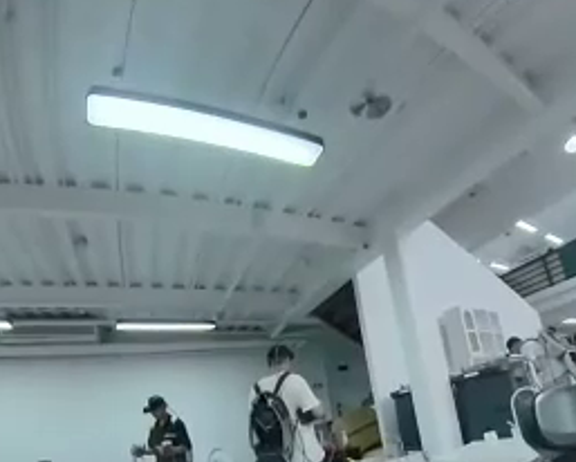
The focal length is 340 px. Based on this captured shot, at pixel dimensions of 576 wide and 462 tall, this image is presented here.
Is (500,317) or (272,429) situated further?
(500,317)

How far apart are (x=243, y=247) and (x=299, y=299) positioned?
1.177m

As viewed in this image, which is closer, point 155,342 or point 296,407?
point 296,407

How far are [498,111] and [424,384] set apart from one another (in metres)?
1.980

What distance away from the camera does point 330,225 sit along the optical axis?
306.2 cm

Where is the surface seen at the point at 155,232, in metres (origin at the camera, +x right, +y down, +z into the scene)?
(-1.133, -0.019, 3.034)

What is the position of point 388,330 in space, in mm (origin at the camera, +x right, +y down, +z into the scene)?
(1004, 1001, 3229)

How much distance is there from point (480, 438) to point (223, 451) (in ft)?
12.501

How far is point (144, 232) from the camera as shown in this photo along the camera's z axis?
301.4cm

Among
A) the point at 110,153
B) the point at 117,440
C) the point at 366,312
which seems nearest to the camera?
the point at 110,153

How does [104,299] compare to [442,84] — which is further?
[104,299]

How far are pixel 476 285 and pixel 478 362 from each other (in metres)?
1.396

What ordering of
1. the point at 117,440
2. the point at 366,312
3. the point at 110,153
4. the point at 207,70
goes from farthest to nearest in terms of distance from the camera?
the point at 117,440 → the point at 366,312 → the point at 110,153 → the point at 207,70

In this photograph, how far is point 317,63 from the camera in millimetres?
1813

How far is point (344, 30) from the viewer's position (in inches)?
64.65

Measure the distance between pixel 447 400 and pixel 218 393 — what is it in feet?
12.034

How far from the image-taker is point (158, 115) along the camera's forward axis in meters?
1.618

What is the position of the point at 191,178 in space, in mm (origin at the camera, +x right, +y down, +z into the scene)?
(-676, -377, 2527)

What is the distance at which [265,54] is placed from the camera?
1.769 metres

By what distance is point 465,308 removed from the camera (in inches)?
136.99

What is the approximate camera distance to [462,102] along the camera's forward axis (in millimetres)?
1948

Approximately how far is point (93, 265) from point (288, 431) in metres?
2.471

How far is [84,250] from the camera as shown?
10.181 ft
